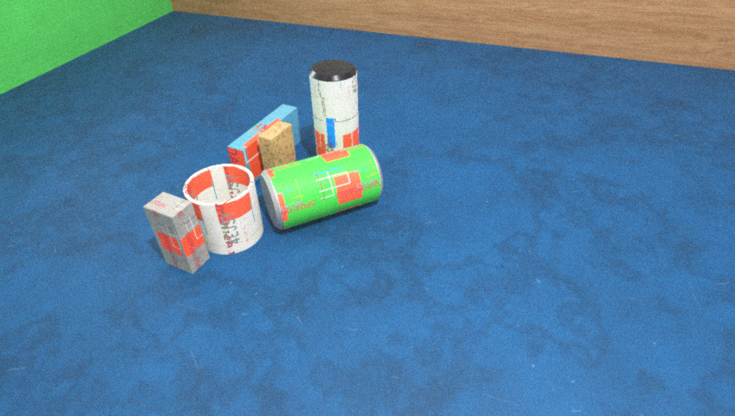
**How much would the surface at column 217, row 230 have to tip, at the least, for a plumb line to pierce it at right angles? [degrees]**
89°.

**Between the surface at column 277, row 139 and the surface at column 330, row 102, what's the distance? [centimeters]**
7.9 cm.

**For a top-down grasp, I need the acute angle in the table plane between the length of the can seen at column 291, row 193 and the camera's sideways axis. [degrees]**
26°.

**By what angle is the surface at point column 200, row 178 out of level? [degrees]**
89°.

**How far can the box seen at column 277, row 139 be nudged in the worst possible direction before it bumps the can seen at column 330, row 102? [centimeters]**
2.7 cm.

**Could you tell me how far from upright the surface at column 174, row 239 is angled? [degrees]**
0°.

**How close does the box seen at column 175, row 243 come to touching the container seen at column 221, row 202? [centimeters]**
0.7 cm.

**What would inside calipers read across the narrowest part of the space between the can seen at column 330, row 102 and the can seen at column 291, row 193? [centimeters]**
0.9 cm.

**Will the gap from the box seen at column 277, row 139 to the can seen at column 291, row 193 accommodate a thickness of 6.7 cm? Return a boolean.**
False

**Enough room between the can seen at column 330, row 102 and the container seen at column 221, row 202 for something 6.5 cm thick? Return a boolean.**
True

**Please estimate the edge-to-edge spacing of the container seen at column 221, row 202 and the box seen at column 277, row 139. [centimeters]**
5.8 cm.

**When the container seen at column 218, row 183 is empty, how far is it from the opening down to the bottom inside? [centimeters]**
6.3 cm.

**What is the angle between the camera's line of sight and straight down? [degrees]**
50°.

